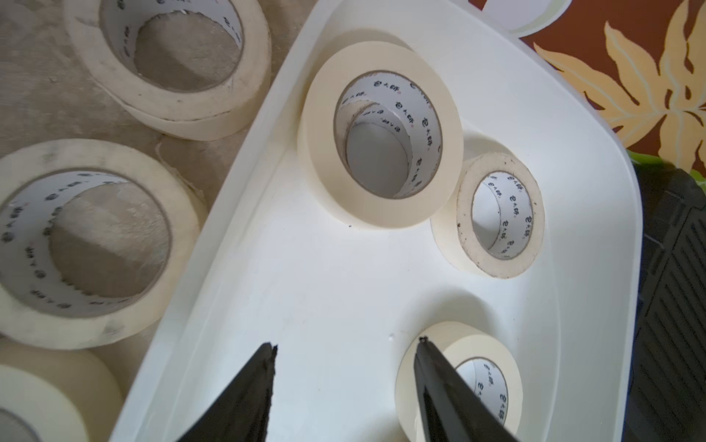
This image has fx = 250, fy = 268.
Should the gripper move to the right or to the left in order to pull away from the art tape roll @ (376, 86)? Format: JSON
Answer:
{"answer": "left"}
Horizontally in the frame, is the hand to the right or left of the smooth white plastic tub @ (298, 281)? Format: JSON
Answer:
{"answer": "right"}
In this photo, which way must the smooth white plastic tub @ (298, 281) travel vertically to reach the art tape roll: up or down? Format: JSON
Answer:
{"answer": "up"}
